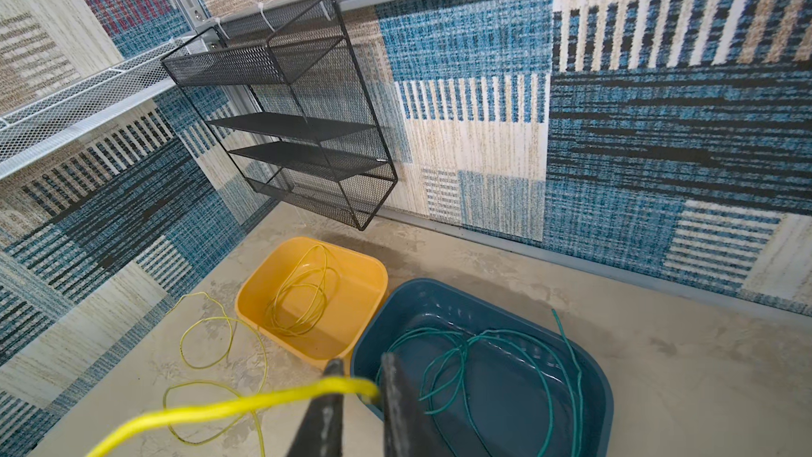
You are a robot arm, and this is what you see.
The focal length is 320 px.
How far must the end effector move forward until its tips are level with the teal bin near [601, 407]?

10.9 cm

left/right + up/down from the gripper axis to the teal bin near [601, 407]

21.4 cm to the right / 19.5 cm down

